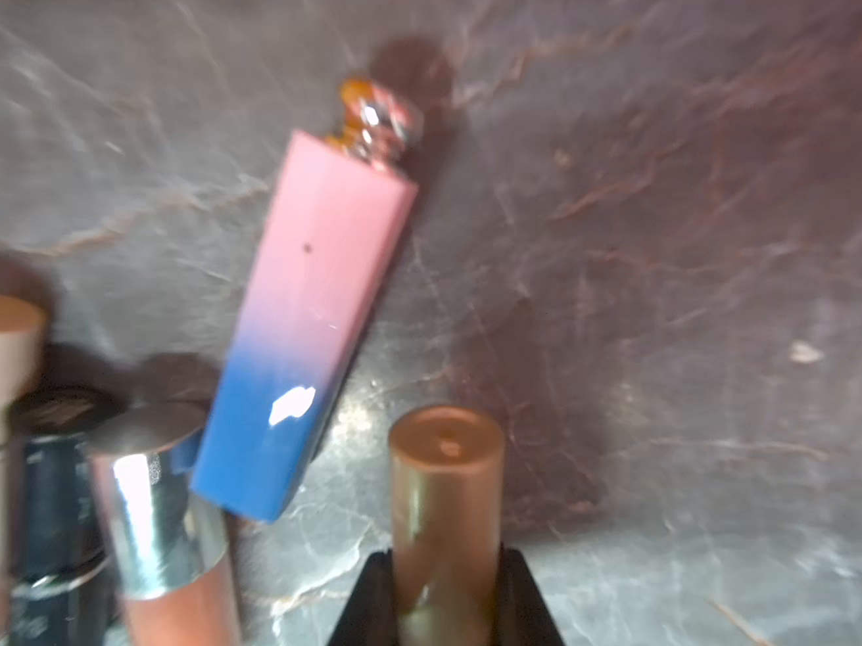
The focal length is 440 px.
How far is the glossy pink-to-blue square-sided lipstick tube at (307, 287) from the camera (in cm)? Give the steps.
Real size ≈ 8.0 cm
Opposite edges: (225, 508), (383, 88)
Apparent size = √((383 - 225)² + (508 - 88)²) = 449 px
Distance = focal length · real size / apparent size = 440 · 8.0 / 449 = 7.8 cm
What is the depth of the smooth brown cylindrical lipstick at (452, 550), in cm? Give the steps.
Real size ≈ 1.9 cm
Opposite edges: (393, 550), (498, 550)
Apparent size = 498 - 393 = 105 px
Distance = focal length · real size / apparent size = 440 · 1.9 / 105 = 8.0 cm
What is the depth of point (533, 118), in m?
0.085
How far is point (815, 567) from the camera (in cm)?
10.5
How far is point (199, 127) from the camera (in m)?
0.090
